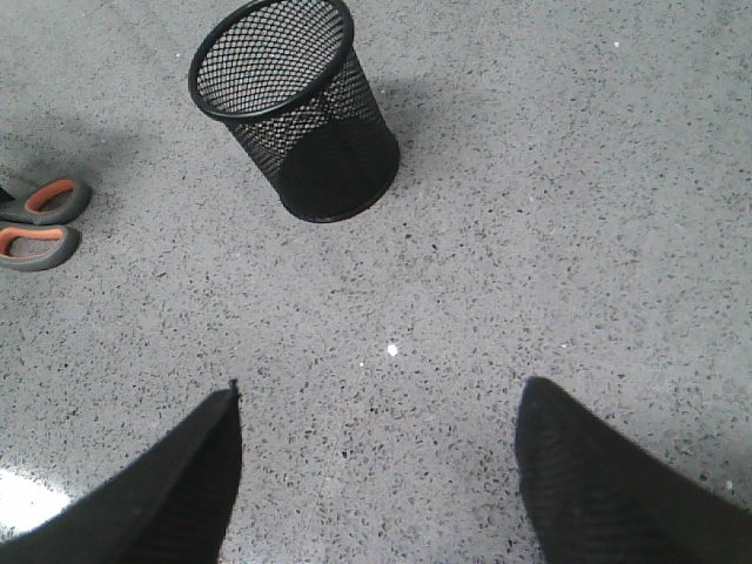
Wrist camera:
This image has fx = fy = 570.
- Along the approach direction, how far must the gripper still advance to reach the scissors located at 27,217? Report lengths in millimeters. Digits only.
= 313
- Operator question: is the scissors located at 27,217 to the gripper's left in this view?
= Yes.
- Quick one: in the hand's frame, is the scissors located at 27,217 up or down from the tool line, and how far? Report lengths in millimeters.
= 42 down
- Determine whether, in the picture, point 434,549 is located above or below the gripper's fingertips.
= Below.
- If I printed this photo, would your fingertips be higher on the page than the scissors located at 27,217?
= No.
